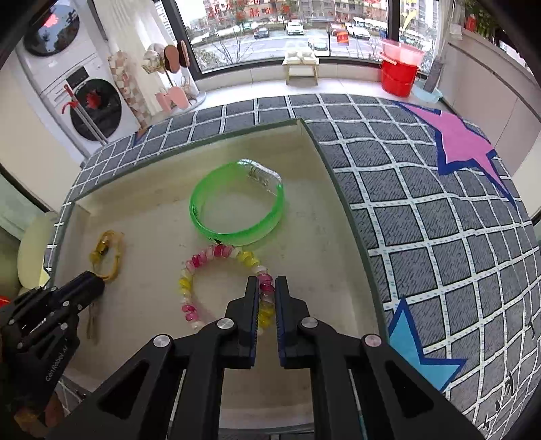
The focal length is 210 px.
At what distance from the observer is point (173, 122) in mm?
255

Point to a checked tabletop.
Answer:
(423, 203)

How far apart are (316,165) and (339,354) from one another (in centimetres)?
13.1

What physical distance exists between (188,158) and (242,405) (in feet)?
0.652

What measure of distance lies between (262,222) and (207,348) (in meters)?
0.093

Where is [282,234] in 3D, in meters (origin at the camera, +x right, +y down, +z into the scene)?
(0.012, 0.003, 0.147)

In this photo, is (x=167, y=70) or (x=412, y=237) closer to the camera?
(x=412, y=237)

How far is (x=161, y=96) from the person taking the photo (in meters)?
1.223

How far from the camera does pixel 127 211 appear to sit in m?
0.186

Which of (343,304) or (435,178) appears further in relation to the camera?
(435,178)

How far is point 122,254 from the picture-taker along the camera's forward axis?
0.161 metres

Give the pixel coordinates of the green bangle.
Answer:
[237,206]

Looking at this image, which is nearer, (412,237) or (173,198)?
(412,237)

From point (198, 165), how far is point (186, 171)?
14 mm

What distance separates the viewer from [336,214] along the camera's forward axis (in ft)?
0.431

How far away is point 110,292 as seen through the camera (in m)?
0.145

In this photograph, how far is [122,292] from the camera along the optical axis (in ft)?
0.469

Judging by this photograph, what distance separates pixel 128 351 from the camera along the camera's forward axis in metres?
0.119

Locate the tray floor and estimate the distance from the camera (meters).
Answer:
(152, 237), 0.163 meters

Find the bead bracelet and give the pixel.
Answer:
(216, 281)

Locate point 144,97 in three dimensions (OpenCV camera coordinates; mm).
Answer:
(-1031, -1139, 1281)
